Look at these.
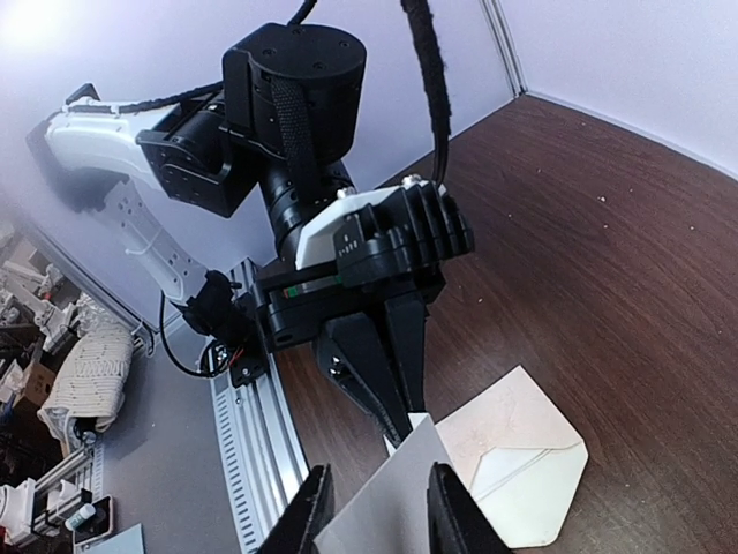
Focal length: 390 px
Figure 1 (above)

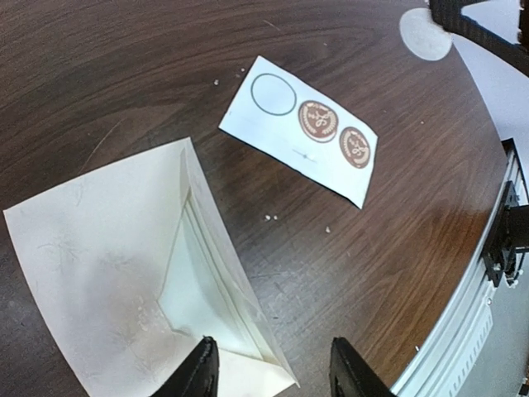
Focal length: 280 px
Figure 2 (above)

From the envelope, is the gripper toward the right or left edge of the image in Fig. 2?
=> right
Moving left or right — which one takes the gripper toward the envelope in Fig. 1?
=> right
